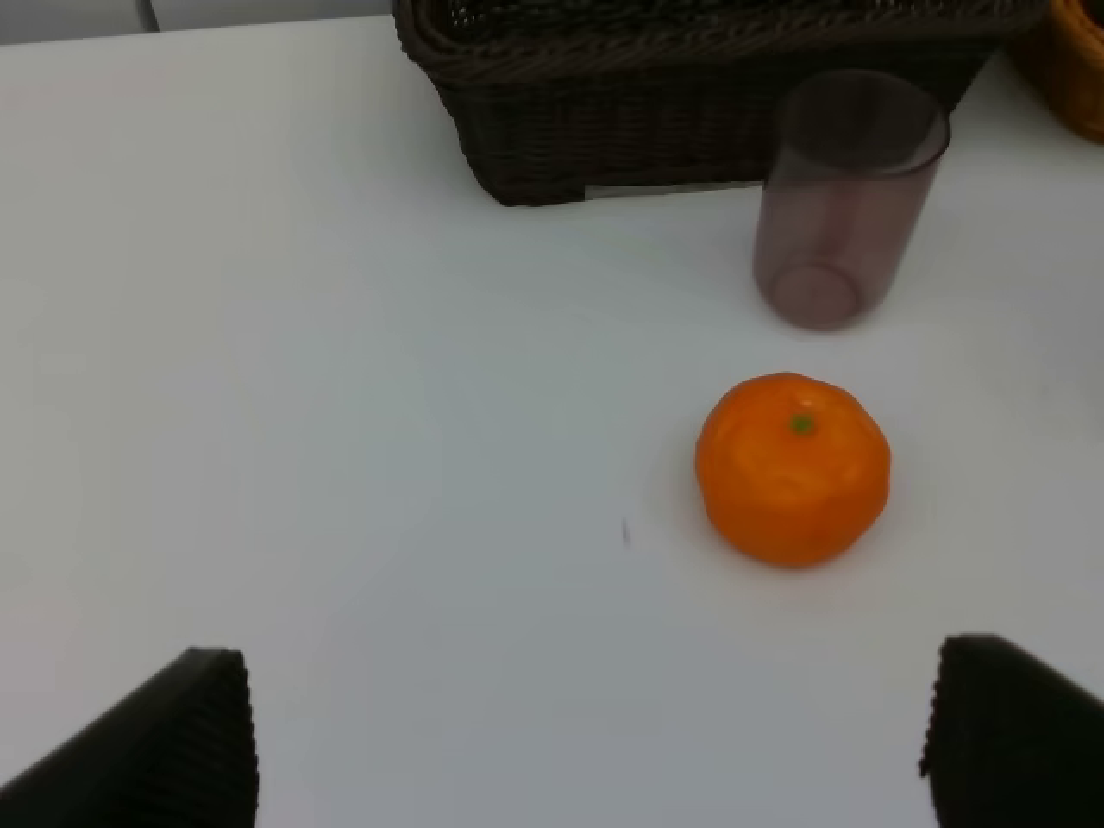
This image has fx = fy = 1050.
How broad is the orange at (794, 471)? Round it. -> 7 cm.
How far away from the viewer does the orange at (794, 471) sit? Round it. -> 39 cm.
